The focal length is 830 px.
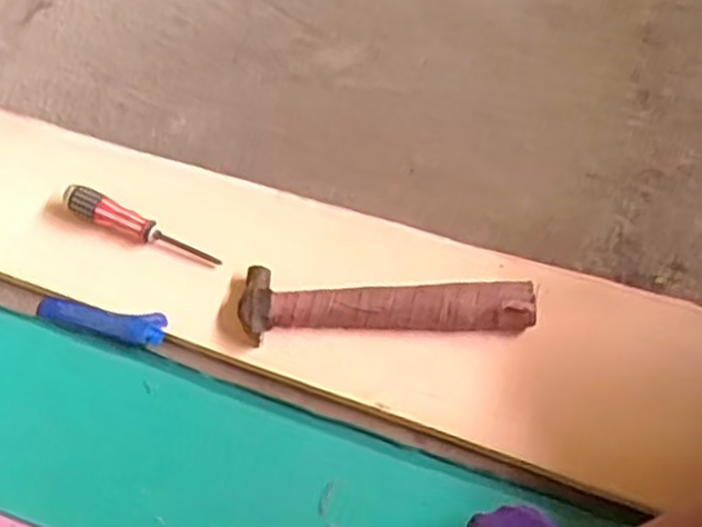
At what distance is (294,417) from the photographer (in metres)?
0.692

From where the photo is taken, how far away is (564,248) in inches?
30.88

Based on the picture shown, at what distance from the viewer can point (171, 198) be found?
0.818m

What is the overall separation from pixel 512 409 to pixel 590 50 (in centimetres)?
45.4

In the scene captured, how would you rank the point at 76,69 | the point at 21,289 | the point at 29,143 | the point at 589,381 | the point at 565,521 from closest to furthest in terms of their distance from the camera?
the point at 565,521 → the point at 589,381 → the point at 21,289 → the point at 29,143 → the point at 76,69

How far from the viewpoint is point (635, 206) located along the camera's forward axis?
32.20 inches

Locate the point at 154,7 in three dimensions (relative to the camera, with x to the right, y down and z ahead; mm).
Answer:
(-238, -311, 1004)

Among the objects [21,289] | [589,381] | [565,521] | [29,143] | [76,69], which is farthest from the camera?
[76,69]

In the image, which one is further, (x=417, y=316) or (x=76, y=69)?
(x=76, y=69)

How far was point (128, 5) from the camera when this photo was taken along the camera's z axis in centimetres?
101.0

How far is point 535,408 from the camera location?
683mm

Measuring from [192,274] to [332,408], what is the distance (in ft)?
0.639

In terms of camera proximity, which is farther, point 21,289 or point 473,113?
point 473,113

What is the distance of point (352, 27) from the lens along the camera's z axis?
98.1cm

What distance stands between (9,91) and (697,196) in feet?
2.431

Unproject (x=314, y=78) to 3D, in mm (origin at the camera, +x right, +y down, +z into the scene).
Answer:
(-40, -207, 928)

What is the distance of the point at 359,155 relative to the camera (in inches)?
33.88

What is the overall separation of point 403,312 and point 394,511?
0.560ft

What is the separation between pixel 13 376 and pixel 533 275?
468 mm

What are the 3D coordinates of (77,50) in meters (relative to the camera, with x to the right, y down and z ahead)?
(-0.320, -0.249, 0.964)

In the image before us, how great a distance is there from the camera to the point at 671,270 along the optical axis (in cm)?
77.6

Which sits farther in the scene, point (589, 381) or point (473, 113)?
point (473, 113)

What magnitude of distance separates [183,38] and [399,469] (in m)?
0.571
